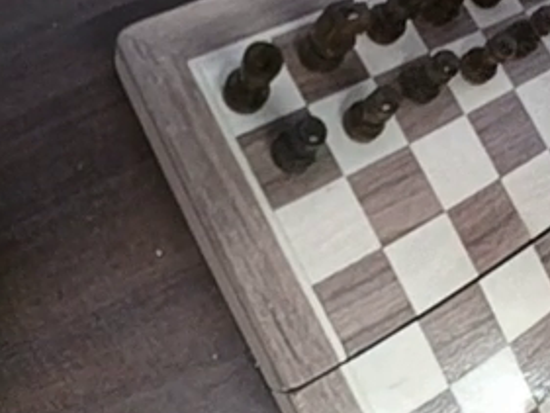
Find the distance between the point at <34, 210> and the camera.
1: 23.5 cm
2: 14.2 cm

1

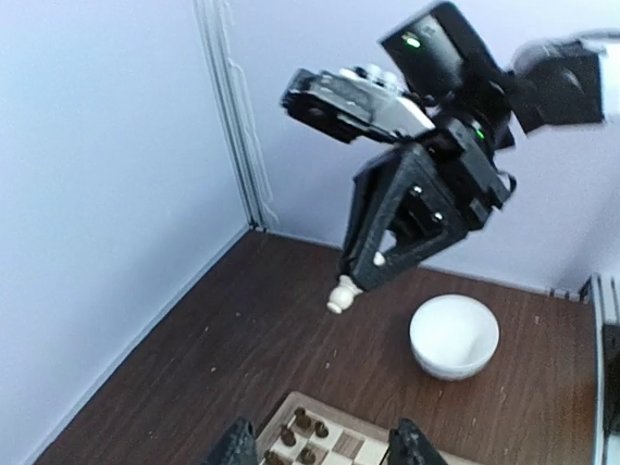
Find the distance between the point at <410, 407> and the camera.
1: 11.9 cm
2: 41.8 cm
3: 22.3 cm

2

